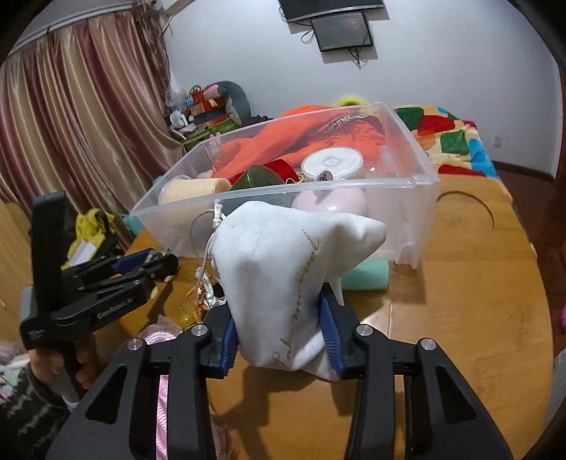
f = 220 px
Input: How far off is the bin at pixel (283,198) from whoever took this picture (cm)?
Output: The z-distance from the camera to the bin at pixel (283,198) is 12 cm.
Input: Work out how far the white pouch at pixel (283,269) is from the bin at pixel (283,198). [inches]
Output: The straight-line distance between the white pouch at pixel (283,269) and the bin at pixel (283,198) is 2 in.
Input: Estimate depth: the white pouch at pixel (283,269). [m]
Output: In this image, the depth of the white pouch at pixel (283,269) is roughly 0.09 m.
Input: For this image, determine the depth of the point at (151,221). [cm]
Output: The range from the camera to the point at (151,221) is 19 cm.
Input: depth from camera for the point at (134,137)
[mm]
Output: In camera coordinates, the point at (134,137) has a depth of 1435 mm.
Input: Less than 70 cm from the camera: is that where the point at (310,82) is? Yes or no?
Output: no
